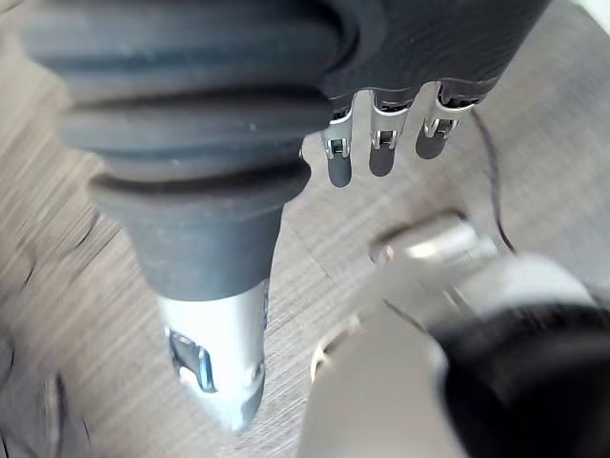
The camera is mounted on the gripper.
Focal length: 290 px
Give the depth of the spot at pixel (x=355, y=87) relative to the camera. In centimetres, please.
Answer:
7.2 centimetres or so.
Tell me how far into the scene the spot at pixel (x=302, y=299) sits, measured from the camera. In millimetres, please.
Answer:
I'd estimate 607 millimetres.
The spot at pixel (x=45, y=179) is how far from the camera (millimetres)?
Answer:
Close to 752 millimetres.
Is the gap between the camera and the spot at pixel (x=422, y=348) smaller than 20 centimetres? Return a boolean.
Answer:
True
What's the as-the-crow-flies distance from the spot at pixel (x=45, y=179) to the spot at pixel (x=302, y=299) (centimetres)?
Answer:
74.5 centimetres or so.
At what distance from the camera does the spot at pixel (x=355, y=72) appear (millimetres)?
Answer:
Looks like 68 millimetres.
